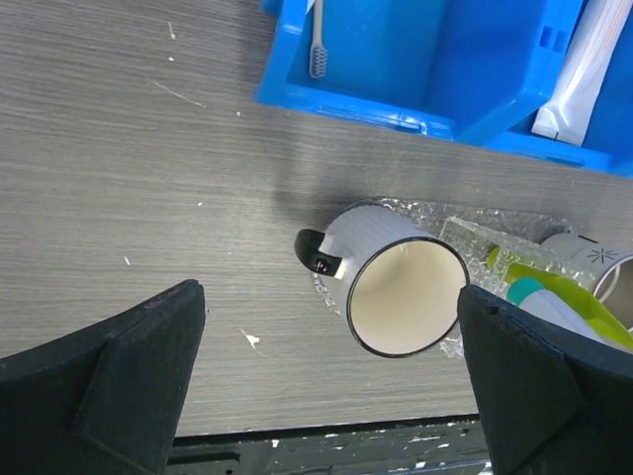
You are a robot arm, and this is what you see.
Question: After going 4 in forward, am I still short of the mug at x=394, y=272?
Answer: yes

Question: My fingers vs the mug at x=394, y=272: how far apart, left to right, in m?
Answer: 0.053 m to the right

